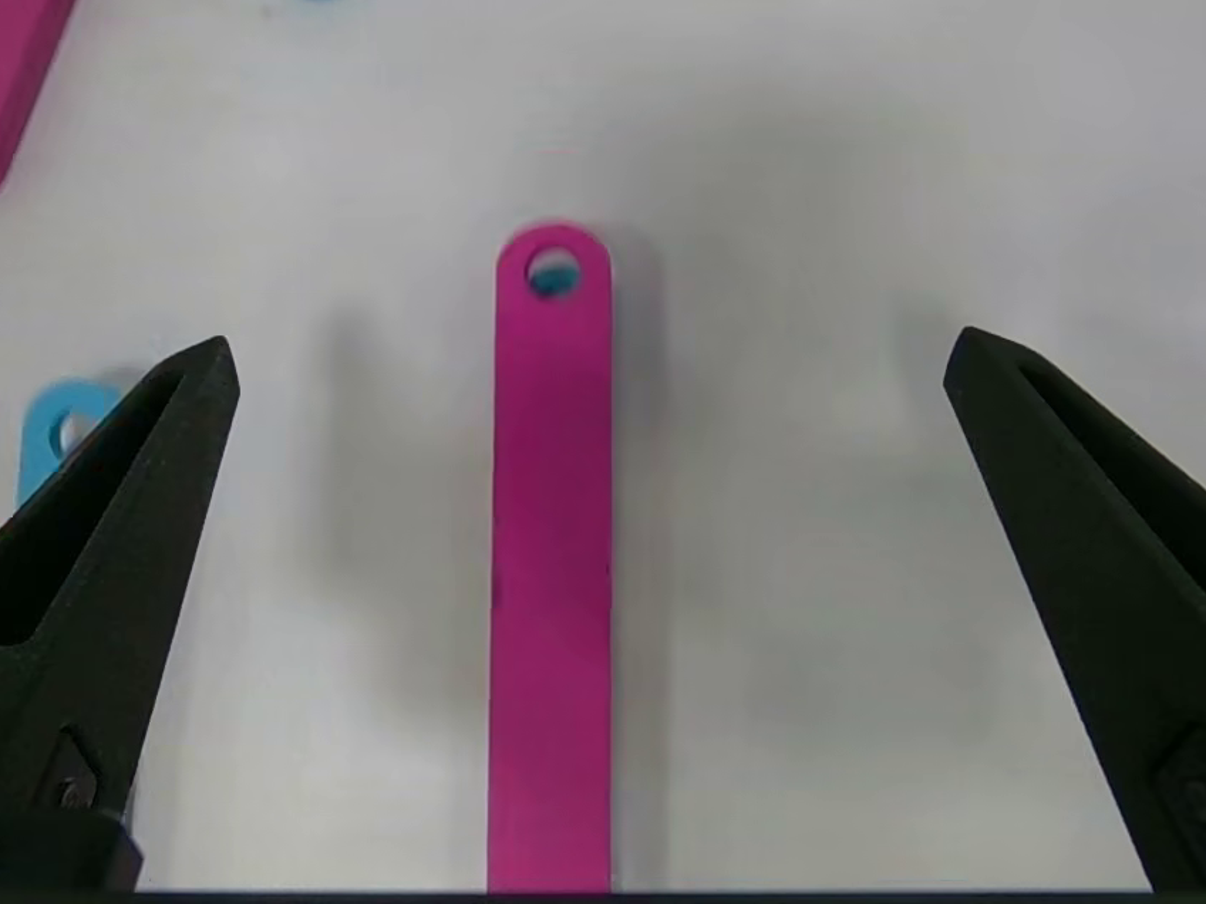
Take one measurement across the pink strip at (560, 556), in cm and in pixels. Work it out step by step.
Real span ≈ 2.0 cm
Endpoints: (492, 556), (613, 557)
Span in the image = √((613 - 492)² + (557 - 556)²) = 121 px
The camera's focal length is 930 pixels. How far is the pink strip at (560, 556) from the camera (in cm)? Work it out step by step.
Distance = focal length · real span / span in the image = 930 · 2.0 / 121 = 15.4 cm
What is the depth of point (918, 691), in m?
0.150
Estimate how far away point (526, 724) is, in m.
0.147
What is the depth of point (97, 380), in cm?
17.5
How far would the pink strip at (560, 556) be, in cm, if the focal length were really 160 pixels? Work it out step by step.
Distance = focal length · real span / span in the image = 160 · 2.0 / 121 = 2.6 cm
